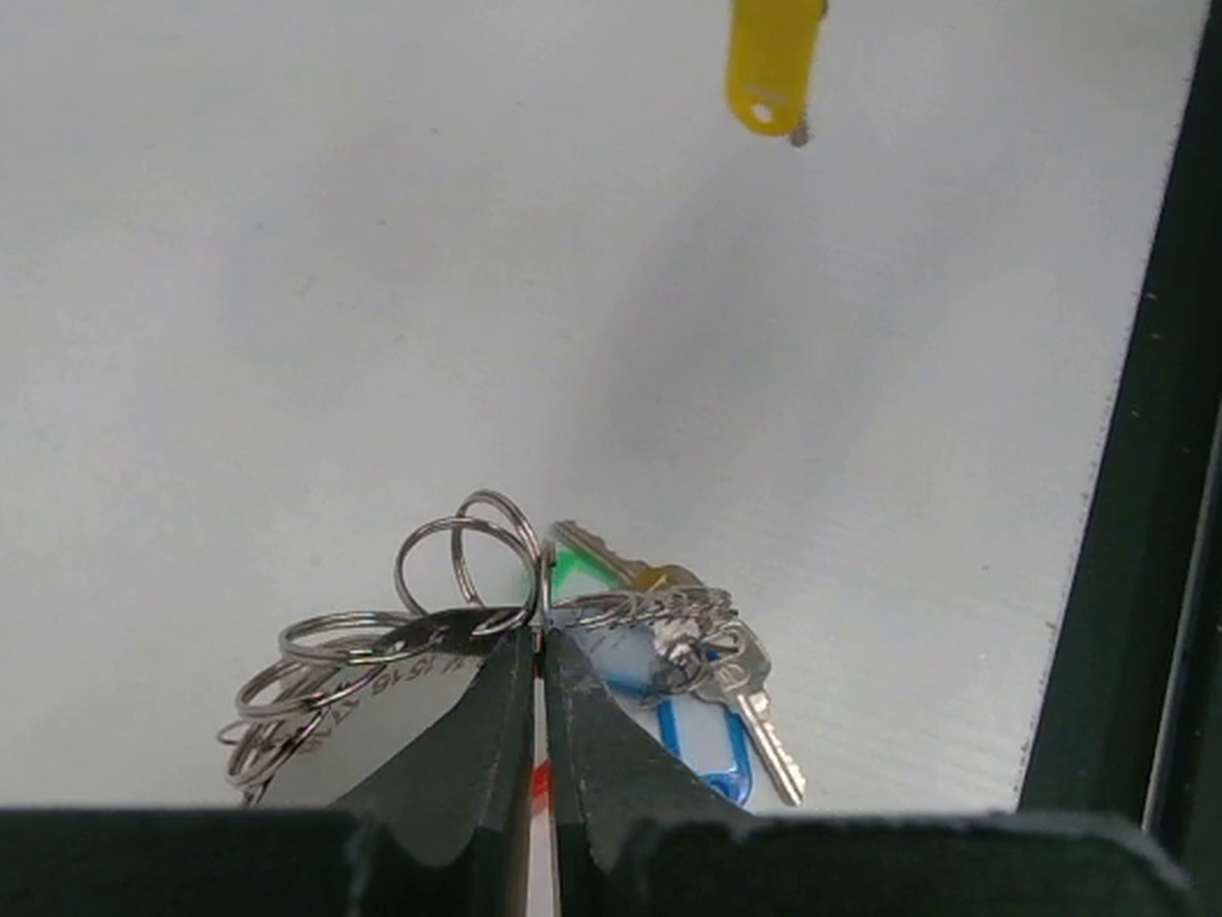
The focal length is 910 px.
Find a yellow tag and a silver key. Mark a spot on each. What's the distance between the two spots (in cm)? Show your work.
Yellow tag: pixel (778, 10), depth ≈ 20.7 cm
Silver key: pixel (737, 684), depth ≈ 23.6 cm
Offset in the image plane ≈ 15.9 cm
Depth offset = 23.6 - 20.7 = 2.9 cm
Distance = sqrt(offset in the image plane^2 + depth offset^2) = sqrt(15.9^2 + 2.9^2) = 16.2 cm
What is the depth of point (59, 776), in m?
0.257
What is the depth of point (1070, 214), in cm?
31.2
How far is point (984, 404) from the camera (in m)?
0.284
